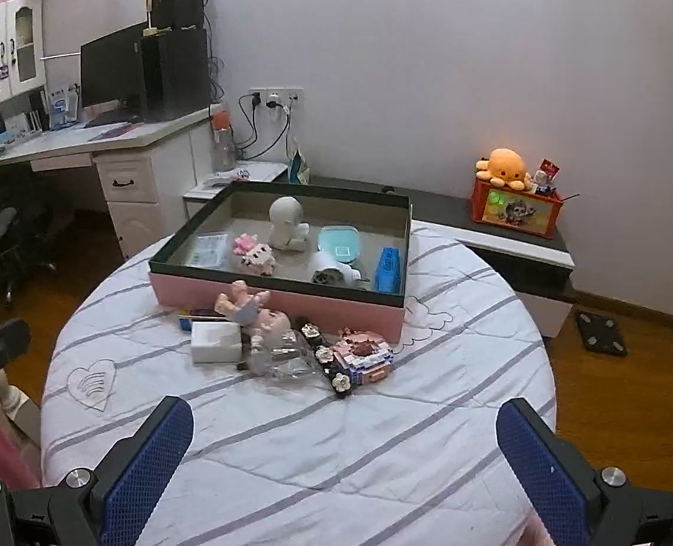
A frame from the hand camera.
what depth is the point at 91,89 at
136 centimetres
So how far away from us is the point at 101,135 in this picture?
118 centimetres
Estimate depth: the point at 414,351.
35 centimetres
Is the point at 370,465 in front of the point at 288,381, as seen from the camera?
yes
